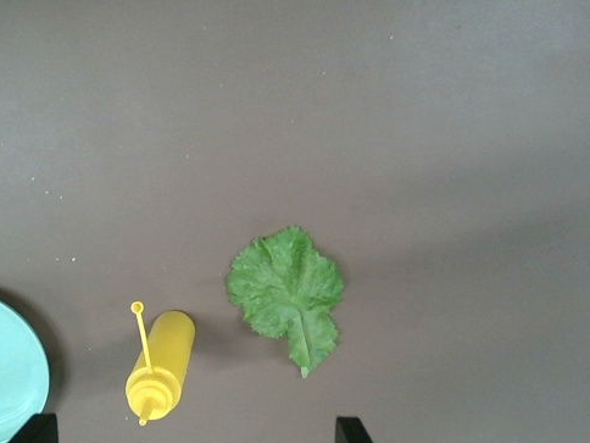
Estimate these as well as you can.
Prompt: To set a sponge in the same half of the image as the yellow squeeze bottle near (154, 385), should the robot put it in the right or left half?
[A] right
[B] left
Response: [B] left

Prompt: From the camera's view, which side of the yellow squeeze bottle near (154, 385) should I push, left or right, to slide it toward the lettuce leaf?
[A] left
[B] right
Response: [A] left

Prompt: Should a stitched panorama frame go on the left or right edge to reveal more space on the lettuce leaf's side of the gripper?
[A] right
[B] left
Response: [A] right

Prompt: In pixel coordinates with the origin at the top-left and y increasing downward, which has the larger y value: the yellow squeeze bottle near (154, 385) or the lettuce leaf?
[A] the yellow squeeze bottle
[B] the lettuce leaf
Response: [A] the yellow squeeze bottle

